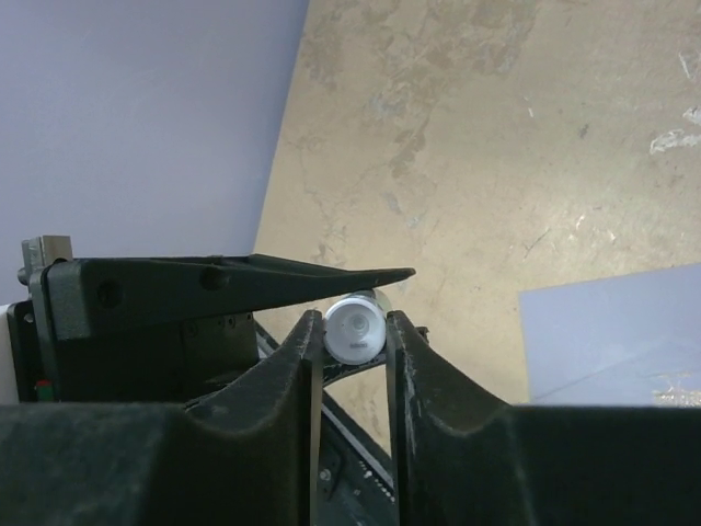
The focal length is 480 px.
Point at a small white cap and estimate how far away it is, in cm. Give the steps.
Location: (356, 323)
Edges: (355, 296), (355, 364)
Span in the image = 364 - 296 = 68 px
Actual span ≈ 2.1 cm
Depth = focal length · actual span / span in the image = 480 · 2.1 / 68 = 14.8 cm
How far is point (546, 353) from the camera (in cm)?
39.0
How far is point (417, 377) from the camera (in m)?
0.099
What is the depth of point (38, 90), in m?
0.576
